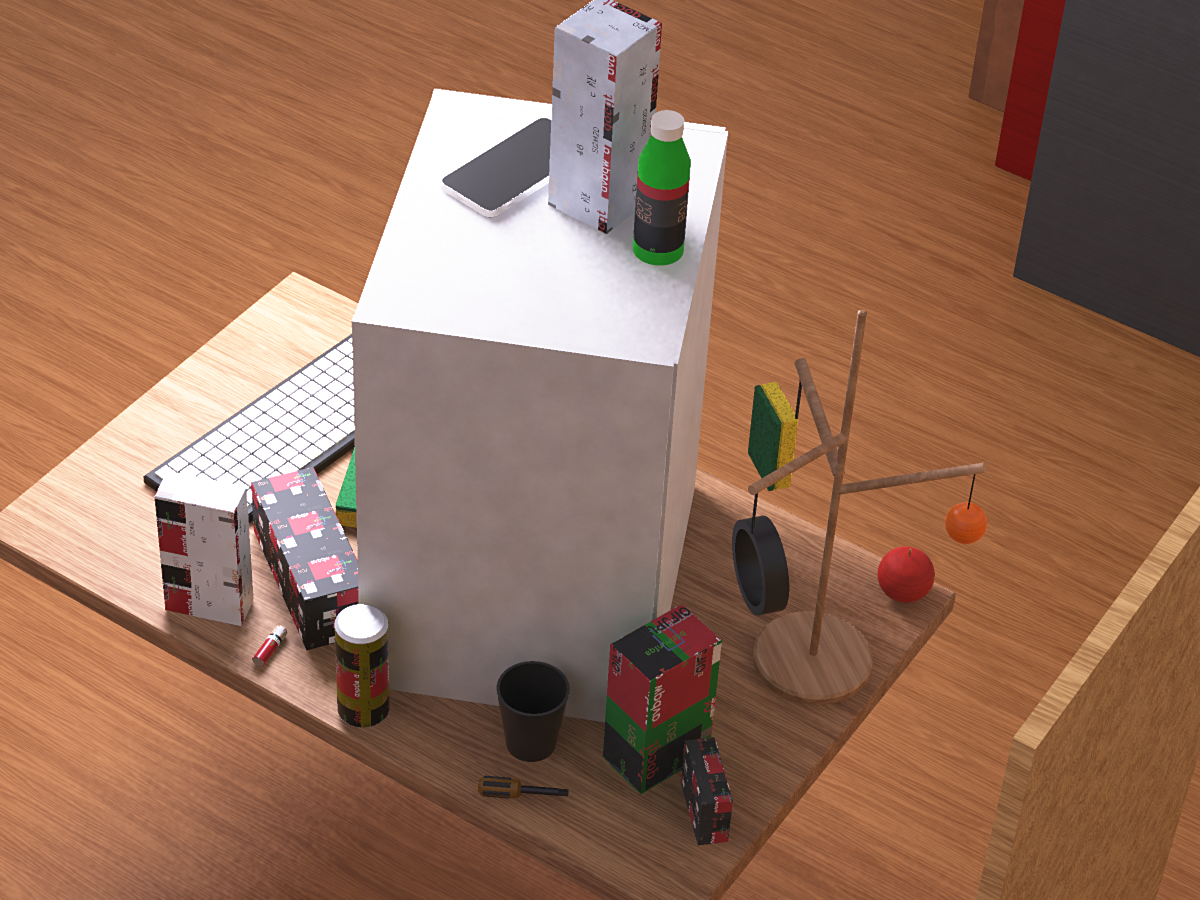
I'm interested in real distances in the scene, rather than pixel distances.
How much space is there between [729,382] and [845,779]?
0.787 metres

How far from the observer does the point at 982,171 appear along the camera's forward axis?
14.936ft

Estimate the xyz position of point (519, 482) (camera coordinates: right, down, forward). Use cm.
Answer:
(-7.6, 3.1, 256.6)

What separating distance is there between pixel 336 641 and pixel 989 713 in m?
1.272

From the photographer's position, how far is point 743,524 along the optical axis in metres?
2.600

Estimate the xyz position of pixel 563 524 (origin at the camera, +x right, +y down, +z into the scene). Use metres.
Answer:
(-0.035, 0.071, 2.594)

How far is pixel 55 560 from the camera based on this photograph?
2911 mm

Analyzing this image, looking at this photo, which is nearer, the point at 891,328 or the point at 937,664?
the point at 937,664

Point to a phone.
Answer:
(504, 171)

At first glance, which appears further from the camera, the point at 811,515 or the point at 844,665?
the point at 811,515

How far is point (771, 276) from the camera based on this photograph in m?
4.327

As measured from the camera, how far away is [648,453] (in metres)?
2.513

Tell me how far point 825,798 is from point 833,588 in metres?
0.694

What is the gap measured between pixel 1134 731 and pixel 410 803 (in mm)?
1275

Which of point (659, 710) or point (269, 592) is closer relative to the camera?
point (659, 710)

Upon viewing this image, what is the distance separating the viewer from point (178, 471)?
117.95 inches

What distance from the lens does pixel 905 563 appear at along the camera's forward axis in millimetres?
2886

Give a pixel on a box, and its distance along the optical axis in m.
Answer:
(601, 110), 2.480 m

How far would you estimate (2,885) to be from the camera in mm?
3393
